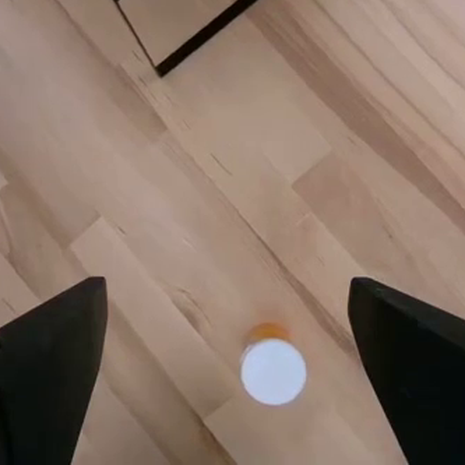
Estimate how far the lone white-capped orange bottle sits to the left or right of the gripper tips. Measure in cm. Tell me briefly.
About 4.7 centimetres right.

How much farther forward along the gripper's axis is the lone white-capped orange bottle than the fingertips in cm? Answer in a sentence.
The lone white-capped orange bottle is 16.0 centimetres ahead.

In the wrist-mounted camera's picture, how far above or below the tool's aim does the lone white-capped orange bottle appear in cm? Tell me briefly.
Just 15.3 centimetres down.

